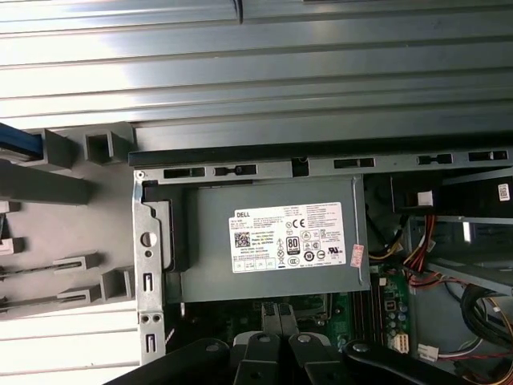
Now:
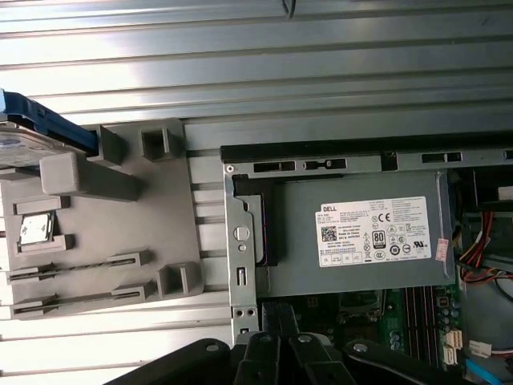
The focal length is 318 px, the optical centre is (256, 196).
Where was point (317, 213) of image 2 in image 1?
[230, 219]
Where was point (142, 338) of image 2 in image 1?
[92, 341]
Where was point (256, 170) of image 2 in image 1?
[166, 176]
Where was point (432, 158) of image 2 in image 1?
[345, 164]
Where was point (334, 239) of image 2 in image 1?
[247, 245]
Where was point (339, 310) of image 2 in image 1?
hidden
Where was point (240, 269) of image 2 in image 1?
[147, 275]
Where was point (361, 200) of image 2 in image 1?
[276, 206]
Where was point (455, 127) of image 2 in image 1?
[407, 130]
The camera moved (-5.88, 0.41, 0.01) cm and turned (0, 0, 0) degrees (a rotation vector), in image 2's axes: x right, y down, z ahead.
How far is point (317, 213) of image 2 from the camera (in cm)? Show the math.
In image 1: (230, 219)
Lens distortion: small
With the camera's turn undone = (230, 219) rotated by (0, 0, 0) degrees = (230, 219)
Parallax in x = 230 - 317 = -87 px
Pixels from centre = 230 - 256 = -26 px
Depth = (focal length · move right - pixels from centre · move ahead) / parallax = (318 · (-5.88) - (-26) · 0.01) / (-87) = (-1869.84 - (-0.26)) / (-87) = -1869.58 / (-87) = 21.5 cm
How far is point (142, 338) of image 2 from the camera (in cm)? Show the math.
In image 1: (92, 341)
Lens distortion: small
With the camera's turn undone = (92, 341) rotated by (0, 0, 0) degrees = (92, 341)
Parallax in x = 92 - 142 = -50 px
Pixels from centre = 92 - 256 = -164 px
Depth = (focal length · move right - pixels from centre · move ahead) / parallax = (318 · (-5.88) - (-164) · 0.01) / (-50) = (-1869.84 - (-1.64)) / (-50) = -1868.2 / (-50) = 37.4 cm
